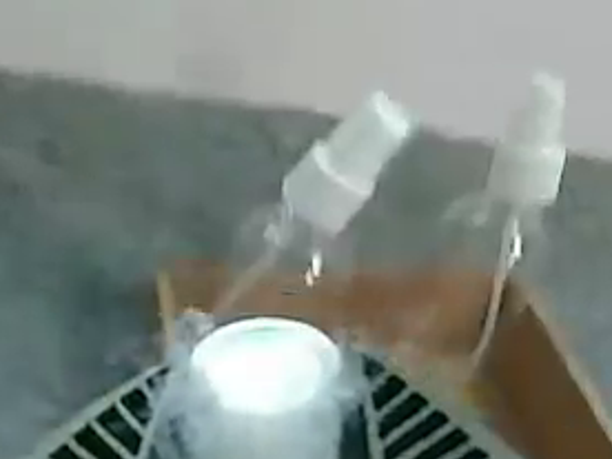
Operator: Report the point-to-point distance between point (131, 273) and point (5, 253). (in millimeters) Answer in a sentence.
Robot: Point (5, 253) lies at a distance from point (131, 273) of about 54 millimetres.
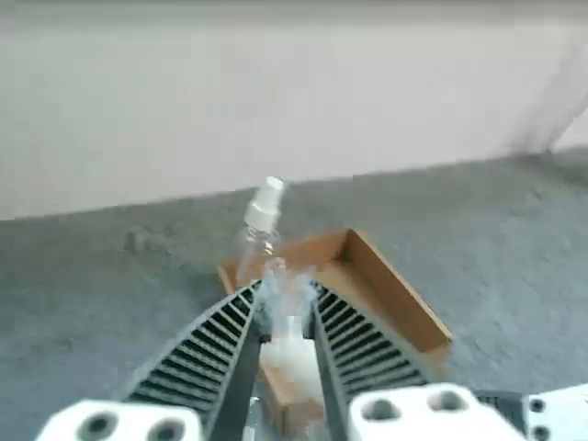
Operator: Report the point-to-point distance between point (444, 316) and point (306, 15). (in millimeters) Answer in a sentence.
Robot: Point (306, 15) lies at a distance from point (444, 316) of about 339 millimetres.
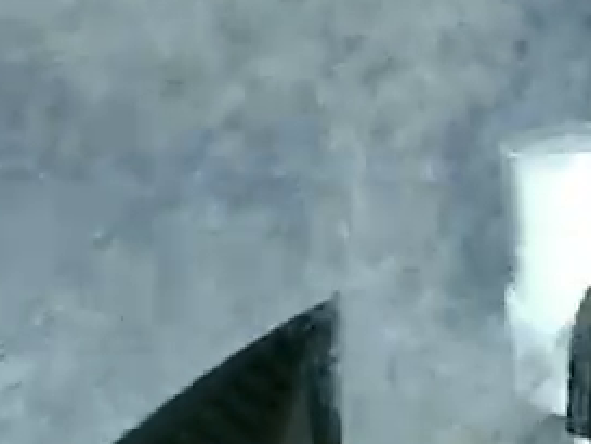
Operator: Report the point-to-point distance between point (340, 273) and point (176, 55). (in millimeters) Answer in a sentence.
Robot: Point (176, 55) lies at a distance from point (340, 273) of about 45 millimetres.
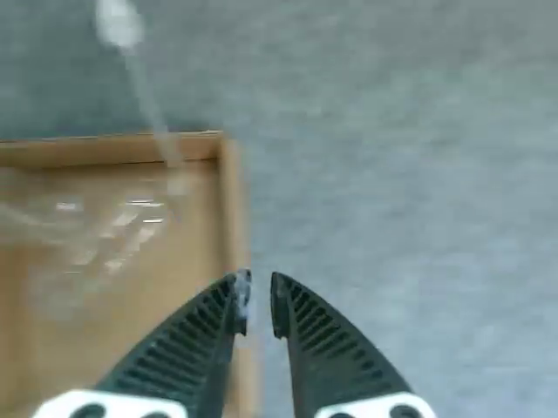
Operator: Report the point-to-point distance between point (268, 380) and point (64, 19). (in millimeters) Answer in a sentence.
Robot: Point (64, 19) lies at a distance from point (268, 380) of about 288 millimetres.
